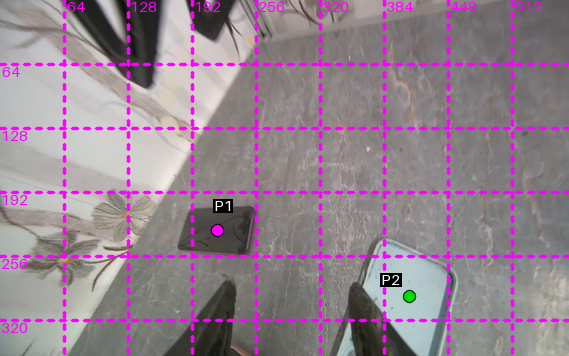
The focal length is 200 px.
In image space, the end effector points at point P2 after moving down.
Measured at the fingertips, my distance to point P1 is 26.3 centimeters.
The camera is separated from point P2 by 20.0 centimeters.
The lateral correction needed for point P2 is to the right.
